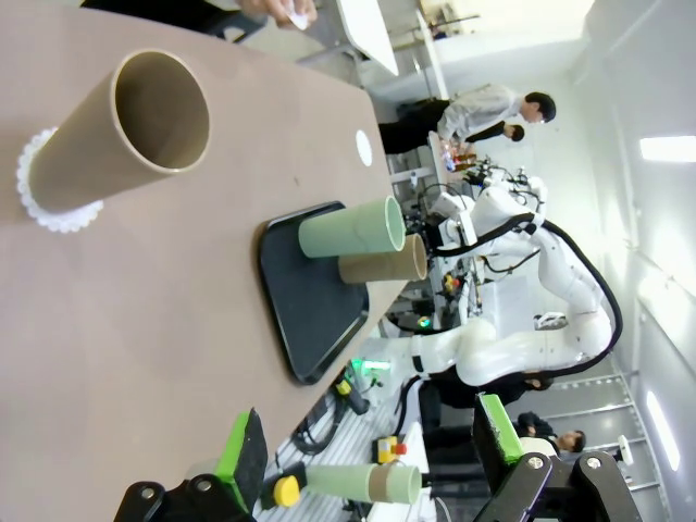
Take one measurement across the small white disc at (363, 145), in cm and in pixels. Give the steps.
Actual size ≈ 10.3 cm
Edge pixels: (358, 130), (370, 166)
Apparent size = sqrt((370 - 358)^2 + (166 - 130)^2) = 38 px
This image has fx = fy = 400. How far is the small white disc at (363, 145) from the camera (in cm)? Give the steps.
Depth = focal length * actual size / apparent size = 400 * 10.3 / 38 = 108.4 cm
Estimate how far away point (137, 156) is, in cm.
19.4
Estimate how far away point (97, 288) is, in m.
0.312
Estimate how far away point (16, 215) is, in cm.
24.0
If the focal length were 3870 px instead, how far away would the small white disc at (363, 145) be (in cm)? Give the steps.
Depth = focal length * actual size / apparent size = 3870 * 10.3 / 38 = 1049.0 cm
